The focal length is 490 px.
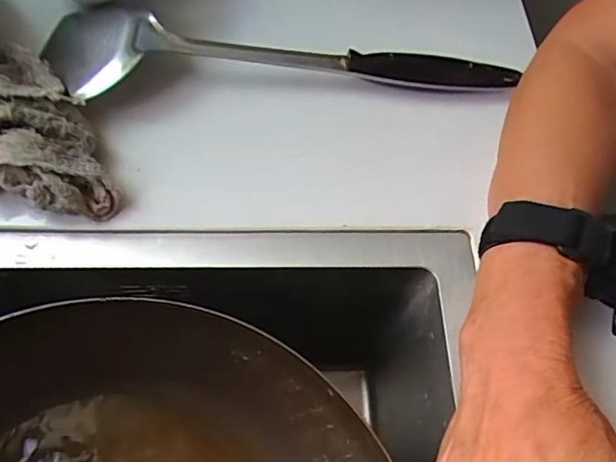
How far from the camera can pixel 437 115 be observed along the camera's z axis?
0.37 m

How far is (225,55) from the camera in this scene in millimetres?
338

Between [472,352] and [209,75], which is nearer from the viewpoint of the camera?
[472,352]

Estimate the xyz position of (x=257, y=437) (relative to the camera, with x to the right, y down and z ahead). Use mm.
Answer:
(-32, 132, 315)

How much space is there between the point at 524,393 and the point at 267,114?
0.25m

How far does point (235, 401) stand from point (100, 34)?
26.1 cm

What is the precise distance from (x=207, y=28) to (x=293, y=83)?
10.8 centimetres

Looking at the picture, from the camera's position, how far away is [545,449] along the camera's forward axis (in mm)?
196

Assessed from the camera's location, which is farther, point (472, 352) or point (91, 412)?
point (91, 412)

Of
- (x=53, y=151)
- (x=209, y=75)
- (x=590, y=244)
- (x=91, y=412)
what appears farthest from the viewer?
(x=209, y=75)

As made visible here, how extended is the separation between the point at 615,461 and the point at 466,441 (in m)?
0.06

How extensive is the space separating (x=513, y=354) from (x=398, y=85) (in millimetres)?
205

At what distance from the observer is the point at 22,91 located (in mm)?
302

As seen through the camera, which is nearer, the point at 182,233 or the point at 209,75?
the point at 182,233

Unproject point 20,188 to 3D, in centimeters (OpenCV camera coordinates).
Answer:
(-16.8, -2.5, 29.1)

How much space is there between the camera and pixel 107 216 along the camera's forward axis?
0.975ft

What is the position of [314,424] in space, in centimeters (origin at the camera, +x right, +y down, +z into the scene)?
(0.4, 11.7, 29.8)

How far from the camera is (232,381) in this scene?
0.31 m

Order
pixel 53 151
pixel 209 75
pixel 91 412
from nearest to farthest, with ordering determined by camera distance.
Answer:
pixel 53 151 → pixel 91 412 → pixel 209 75

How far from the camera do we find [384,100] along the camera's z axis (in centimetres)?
36.0

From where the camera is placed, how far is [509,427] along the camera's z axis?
210mm

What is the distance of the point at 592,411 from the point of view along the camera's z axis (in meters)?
0.21

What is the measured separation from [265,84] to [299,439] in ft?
0.80
